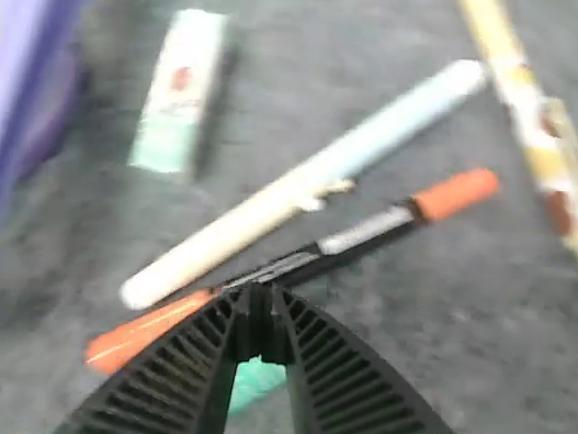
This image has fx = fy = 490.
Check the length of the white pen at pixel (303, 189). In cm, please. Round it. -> 14 cm.
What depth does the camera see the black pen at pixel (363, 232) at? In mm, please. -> 158 mm.
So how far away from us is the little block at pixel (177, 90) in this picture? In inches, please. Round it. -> 6 in.
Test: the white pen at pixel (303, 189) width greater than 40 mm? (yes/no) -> No.
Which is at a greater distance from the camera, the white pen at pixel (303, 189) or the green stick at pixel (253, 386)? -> The white pen.
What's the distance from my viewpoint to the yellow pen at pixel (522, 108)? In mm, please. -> 166 mm.
